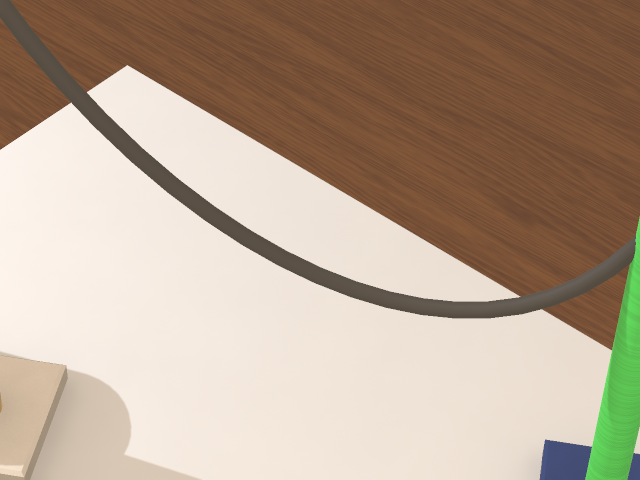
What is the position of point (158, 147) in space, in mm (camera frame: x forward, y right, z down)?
(1138, -103, -59)

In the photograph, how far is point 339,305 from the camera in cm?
104.2

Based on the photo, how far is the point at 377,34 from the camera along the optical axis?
92.37 inches

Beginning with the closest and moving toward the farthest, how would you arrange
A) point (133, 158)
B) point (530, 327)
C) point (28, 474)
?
point (133, 158) < point (28, 474) < point (530, 327)

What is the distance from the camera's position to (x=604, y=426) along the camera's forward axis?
87.1 cm

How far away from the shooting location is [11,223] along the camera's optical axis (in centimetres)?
108.5

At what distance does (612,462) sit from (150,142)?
0.40m

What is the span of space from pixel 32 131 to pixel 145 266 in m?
0.14

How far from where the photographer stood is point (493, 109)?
2243 mm

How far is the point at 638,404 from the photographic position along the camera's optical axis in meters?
0.85

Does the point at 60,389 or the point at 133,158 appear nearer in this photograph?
the point at 133,158

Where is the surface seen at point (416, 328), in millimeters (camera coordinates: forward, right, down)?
(1030, 56, 51)

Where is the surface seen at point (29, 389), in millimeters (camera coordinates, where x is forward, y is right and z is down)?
(971, -159, 82)

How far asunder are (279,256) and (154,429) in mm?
182

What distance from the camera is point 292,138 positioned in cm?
219.4

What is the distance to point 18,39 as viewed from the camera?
77.0 centimetres

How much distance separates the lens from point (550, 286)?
2.02 m

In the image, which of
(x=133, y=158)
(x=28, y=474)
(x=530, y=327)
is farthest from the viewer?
(x=530, y=327)

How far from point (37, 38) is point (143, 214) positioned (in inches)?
12.93

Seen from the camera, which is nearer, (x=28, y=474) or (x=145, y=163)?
(x=145, y=163)

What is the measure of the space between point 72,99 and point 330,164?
1379mm

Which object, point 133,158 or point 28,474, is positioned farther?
point 28,474

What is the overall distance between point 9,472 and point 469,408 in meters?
0.25
